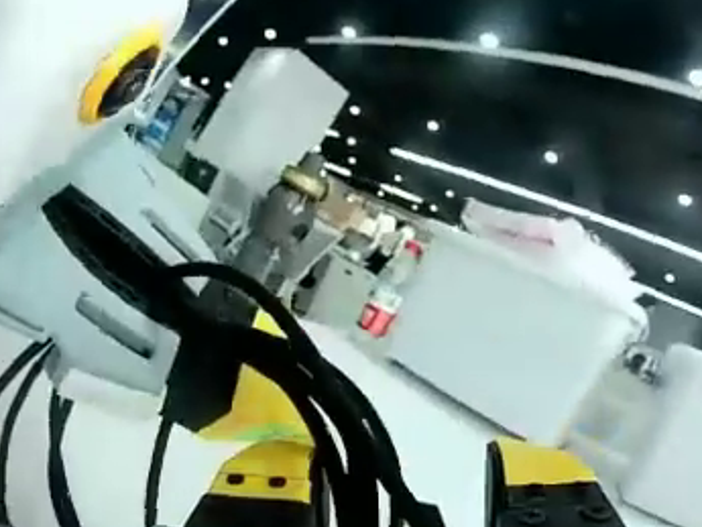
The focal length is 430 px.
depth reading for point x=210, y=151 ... 15 ft
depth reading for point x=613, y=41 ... 7 ft
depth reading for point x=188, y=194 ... 6 ft
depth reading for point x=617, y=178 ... 12 ft
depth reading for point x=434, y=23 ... 10 ft
